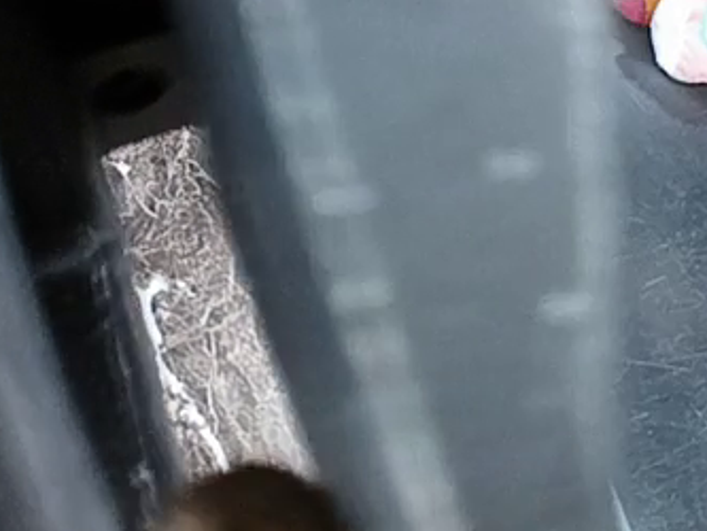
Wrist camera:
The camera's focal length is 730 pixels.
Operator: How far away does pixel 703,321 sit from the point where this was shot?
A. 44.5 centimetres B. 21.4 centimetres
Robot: A. 44.5 centimetres
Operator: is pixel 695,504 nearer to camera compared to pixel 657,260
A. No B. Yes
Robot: B. Yes
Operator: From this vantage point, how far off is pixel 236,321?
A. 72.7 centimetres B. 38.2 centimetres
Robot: B. 38.2 centimetres
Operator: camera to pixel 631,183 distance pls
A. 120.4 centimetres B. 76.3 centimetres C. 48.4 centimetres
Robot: C. 48.4 centimetres
